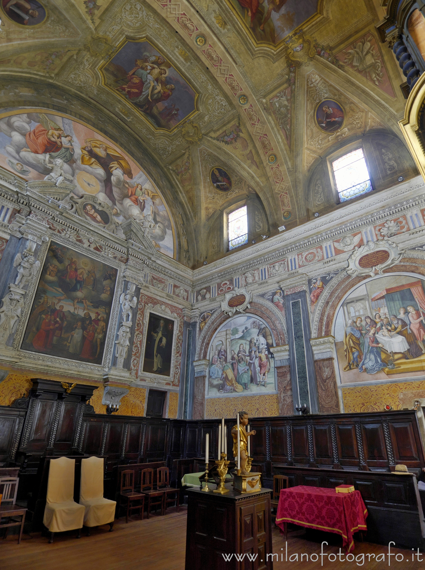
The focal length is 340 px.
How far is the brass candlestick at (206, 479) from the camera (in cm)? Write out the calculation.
Edges: (206, 462), (208, 491)
Real size ~ 38.2 cm
Apparent size = sqrt((208 - 206)**2 + (491 - 462)**2) = 29 px
Depth = focal length * real size / apparent size = 340 * 38.2 / 29 = 447.9 cm
